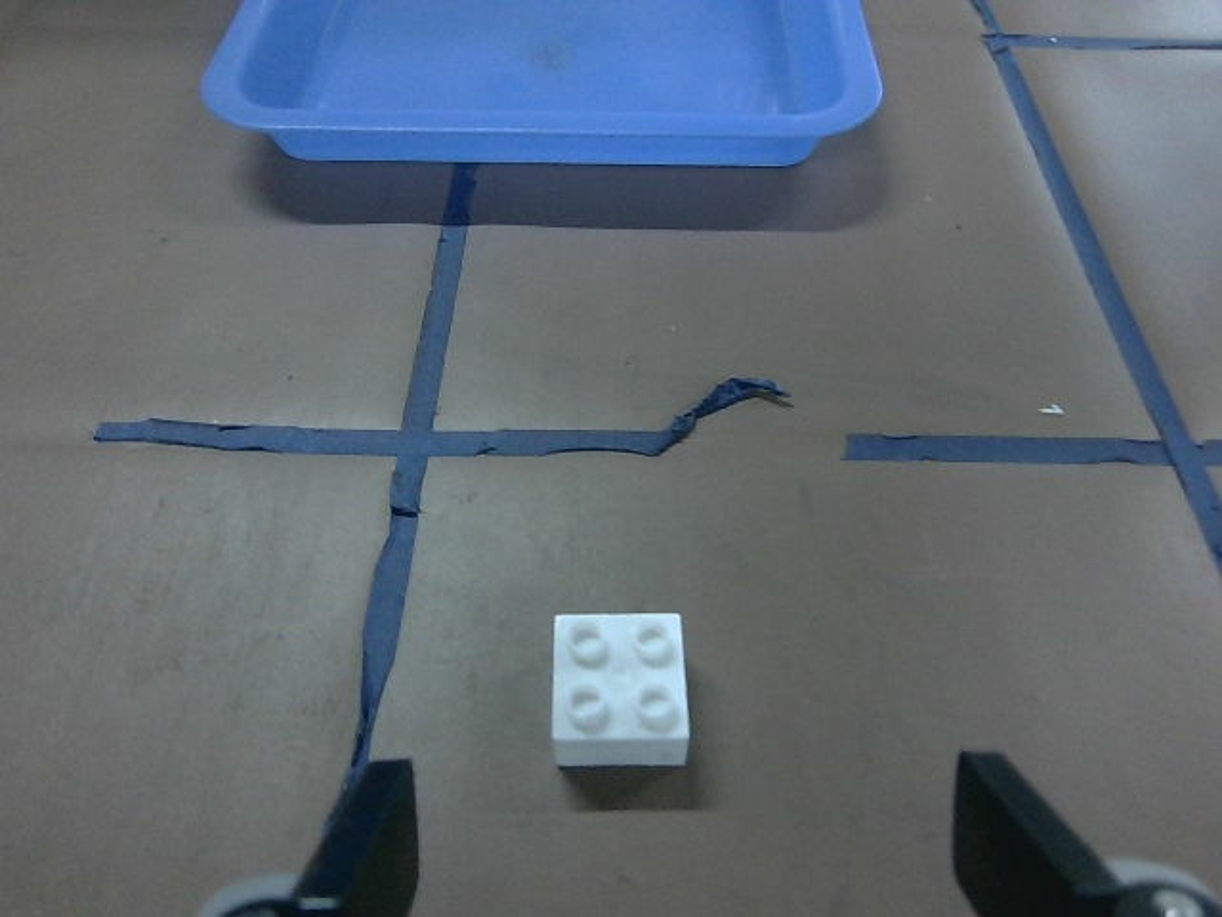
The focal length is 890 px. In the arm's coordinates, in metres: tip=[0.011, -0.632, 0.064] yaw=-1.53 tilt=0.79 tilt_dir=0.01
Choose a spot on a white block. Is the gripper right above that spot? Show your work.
White block: pixel (617, 663)
Spot straight below the gripper: (662, 867)
Error right in the image ≈ -0.010 m
Error up in the image ≈ 0.040 m
Image right, in the arm's axes = (cos(yaw), sin(yaw)) = (cos(-1.53), sin(-1.53)) = (0.041, -0.999)
Image up, in the arm's axes = (-sin(yaw), cos(yaw)) = (0.999, 0.041)
Move = error right × image right + error up × image up = -0.010 × (0.041, -0.999) + 0.040 × (0.999, 0.041) = (0.040, 0.012) m
New position = tip + move = (0.011, -0.632) + (0.040, 0.012) = (0.051, -0.620) m
Length of the move = √(0.040² + 0.012²) = 0.042 m
Lined up (within 0.02 m)? 0.042 ≥ 0.02, so no
